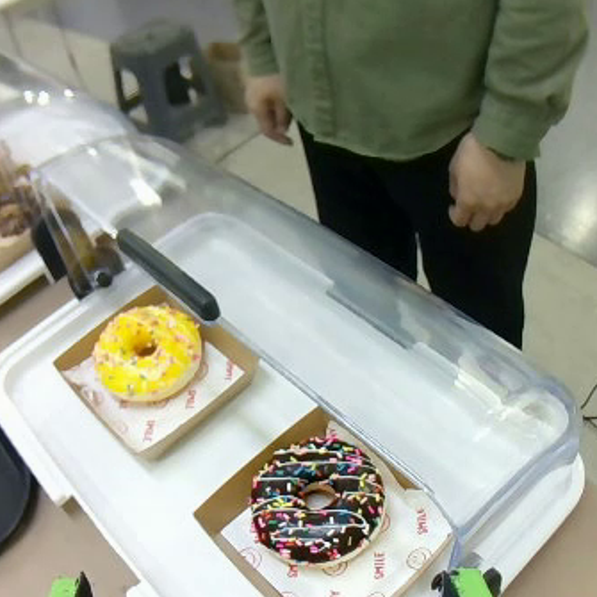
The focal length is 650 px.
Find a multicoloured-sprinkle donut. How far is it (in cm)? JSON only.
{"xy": [330, 469], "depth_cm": 43.1}
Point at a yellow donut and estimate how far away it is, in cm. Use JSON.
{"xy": [148, 351], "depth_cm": 53.3}
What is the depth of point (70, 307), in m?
0.578
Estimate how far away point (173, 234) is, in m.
0.392
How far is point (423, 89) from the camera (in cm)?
64.1
